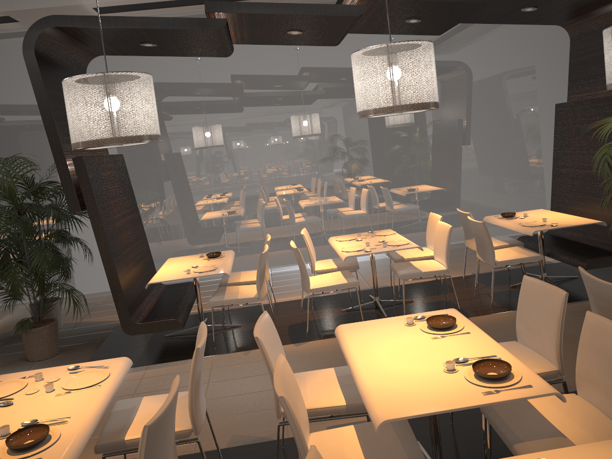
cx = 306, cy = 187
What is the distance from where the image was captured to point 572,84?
6375 millimetres

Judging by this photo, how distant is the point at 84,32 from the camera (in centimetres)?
480

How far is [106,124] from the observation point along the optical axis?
3.60m

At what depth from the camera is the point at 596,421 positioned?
7.75 feet

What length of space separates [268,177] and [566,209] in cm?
398

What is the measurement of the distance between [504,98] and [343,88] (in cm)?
248

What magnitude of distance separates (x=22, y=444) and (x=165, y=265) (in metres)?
3.48

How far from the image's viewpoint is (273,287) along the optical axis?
7070 mm

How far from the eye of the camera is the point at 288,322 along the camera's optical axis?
5.57 m

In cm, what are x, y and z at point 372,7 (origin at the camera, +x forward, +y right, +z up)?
(505, 64, 172)

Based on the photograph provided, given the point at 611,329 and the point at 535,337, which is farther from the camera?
the point at 535,337

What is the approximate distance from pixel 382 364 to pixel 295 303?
145 inches

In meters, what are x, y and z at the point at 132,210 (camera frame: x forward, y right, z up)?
(5.86, -1.92, -0.25)

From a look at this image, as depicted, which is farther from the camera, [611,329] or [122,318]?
[122,318]

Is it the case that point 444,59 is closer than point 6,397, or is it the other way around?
point 6,397

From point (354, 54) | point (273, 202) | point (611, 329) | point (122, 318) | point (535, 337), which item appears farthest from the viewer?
point (273, 202)

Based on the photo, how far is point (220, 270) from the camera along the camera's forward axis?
5.13 m

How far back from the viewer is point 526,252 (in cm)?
544

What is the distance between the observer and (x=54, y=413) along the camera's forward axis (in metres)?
2.49

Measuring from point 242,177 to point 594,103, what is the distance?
462 cm

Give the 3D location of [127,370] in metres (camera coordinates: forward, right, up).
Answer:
(2.99, -1.01, -1.04)

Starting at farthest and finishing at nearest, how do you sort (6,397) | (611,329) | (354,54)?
(354,54), (6,397), (611,329)

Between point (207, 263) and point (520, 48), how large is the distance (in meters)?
5.75
